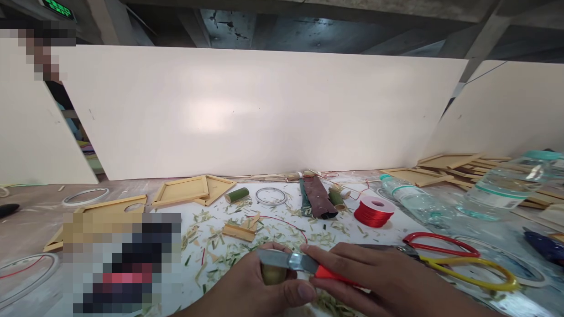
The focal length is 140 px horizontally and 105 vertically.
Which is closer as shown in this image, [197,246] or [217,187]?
[197,246]

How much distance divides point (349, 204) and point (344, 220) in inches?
3.01

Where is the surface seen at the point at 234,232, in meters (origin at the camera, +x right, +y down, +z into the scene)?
(-0.095, 0.195, 0.275)

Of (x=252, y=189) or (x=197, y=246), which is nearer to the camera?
(x=197, y=246)

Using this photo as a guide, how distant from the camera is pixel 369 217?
337mm

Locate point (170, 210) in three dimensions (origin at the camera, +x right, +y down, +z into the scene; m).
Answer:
(-0.269, 0.169, 0.308)

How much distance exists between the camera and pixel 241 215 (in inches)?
12.85

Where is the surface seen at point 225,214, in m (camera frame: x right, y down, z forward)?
(-0.133, 0.175, 0.321)

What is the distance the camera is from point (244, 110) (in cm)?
119.6

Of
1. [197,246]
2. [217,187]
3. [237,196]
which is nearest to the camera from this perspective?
[197,246]

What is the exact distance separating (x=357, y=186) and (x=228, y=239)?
1.406ft

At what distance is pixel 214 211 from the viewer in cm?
32.6

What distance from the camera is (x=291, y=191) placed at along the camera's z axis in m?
0.444

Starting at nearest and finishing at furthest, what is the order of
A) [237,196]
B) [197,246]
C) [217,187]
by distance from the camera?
[197,246], [237,196], [217,187]

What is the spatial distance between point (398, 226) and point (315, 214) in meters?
0.179

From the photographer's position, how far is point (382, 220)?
0.341 metres

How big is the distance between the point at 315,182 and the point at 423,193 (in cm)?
24.1

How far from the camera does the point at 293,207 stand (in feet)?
1.229

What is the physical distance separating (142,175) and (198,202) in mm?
340

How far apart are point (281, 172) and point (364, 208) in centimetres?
29.7

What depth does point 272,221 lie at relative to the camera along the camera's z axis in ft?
1.048

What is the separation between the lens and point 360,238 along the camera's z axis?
1.032ft
